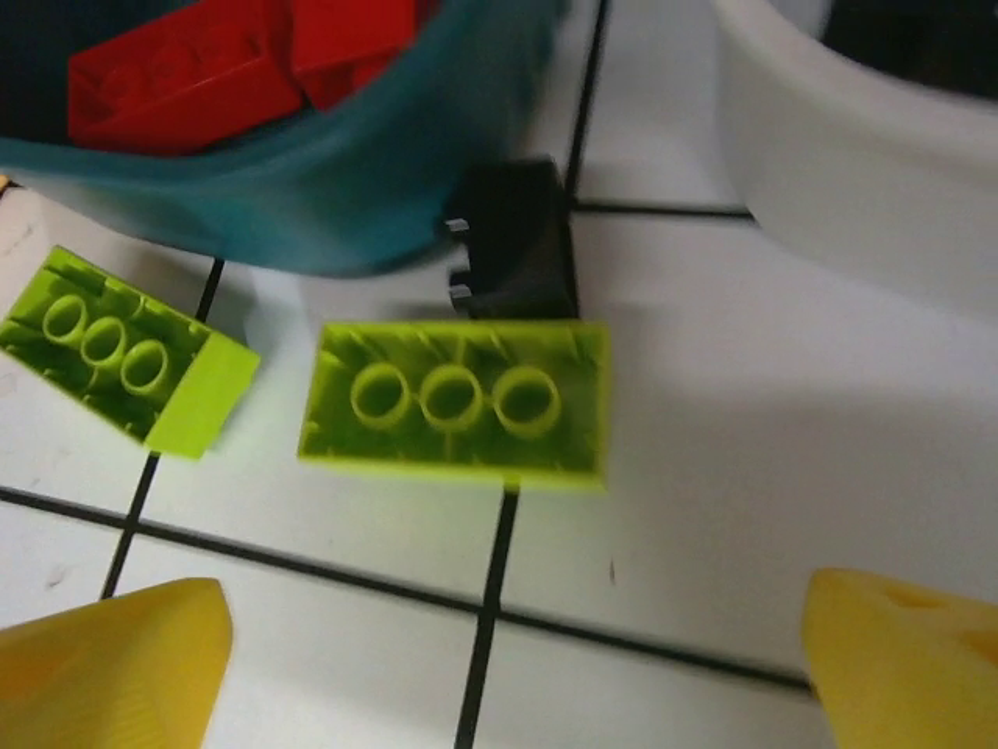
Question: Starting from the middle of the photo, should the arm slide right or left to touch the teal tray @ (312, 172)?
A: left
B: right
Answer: A: left

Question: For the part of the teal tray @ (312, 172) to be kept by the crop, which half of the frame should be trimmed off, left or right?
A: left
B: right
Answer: B: right

